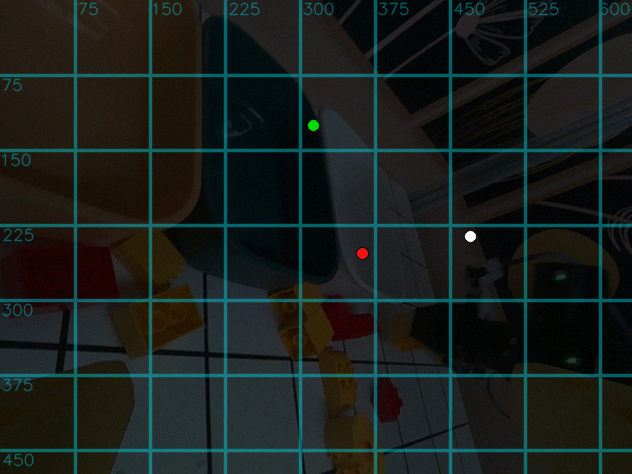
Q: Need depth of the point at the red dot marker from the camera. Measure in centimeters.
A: 53.8 cm from the camera.
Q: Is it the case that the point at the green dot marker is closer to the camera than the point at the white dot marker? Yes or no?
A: Yes.
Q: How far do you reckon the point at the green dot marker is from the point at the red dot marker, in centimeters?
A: That's roughly 18.9 cm.
